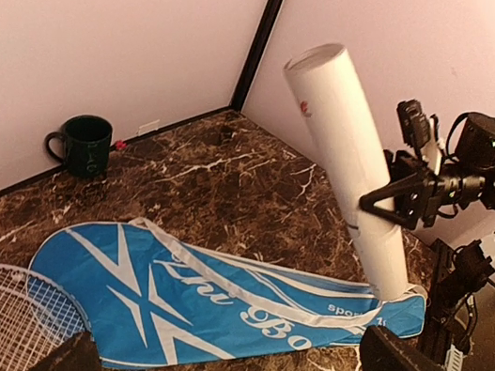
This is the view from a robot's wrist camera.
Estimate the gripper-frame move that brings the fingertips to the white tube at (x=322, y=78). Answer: Right: 84 mm / up: 61 mm / forward: 220 mm
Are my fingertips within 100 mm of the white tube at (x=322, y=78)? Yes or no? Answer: No
